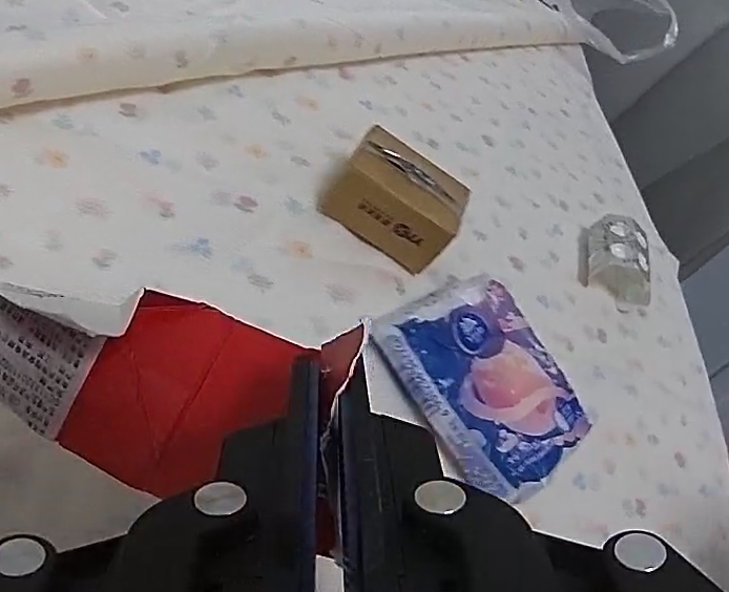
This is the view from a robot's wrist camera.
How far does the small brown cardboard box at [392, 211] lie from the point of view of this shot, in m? The depth is 0.228 m.
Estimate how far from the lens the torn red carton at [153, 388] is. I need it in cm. 12.7 cm from the camera.
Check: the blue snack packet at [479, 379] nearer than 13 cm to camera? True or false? False.
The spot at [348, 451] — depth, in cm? That's 9.7 cm.
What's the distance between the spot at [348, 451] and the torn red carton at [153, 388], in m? Roughly 0.051 m.
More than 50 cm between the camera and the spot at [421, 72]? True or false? False.
